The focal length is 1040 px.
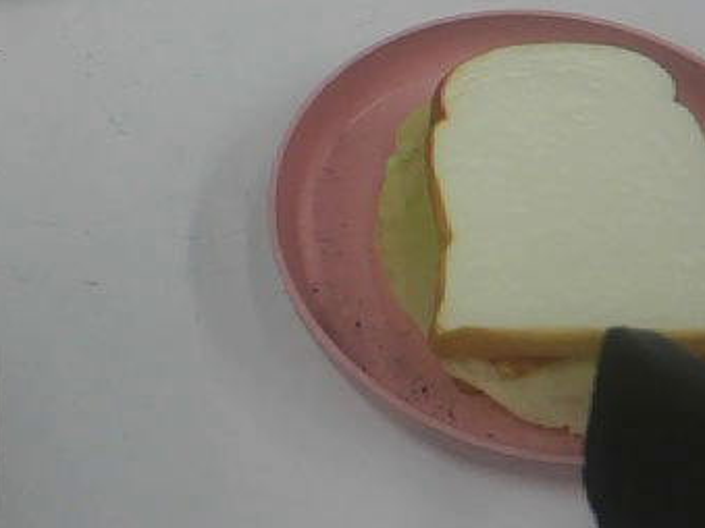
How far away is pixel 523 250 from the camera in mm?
365

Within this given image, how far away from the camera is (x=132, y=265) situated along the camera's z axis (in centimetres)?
42.4

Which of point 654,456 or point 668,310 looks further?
point 668,310

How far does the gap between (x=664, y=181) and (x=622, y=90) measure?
0.045 metres

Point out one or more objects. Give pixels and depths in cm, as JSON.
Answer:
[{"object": "round pink plate", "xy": [331, 202], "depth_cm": 43.1}, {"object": "sandwich", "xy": [585, 202], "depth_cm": 37.5}]

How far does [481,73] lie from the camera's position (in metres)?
0.408

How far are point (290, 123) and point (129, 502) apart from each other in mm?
158

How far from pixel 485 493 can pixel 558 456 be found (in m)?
0.030

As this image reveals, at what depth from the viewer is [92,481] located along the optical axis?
0.374 metres

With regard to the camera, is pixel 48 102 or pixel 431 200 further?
pixel 48 102

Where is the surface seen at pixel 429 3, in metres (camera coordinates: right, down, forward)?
(0.039, -0.129, 0.508)

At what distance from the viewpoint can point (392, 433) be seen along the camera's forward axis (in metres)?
0.384

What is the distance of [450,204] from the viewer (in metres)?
0.376

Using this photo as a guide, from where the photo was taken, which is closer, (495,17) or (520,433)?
(520,433)

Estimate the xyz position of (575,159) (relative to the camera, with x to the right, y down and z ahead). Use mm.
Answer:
(81, -39, 385)

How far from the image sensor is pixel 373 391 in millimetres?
371

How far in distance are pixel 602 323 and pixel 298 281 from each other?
11.1cm

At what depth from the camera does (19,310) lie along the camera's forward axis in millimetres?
413
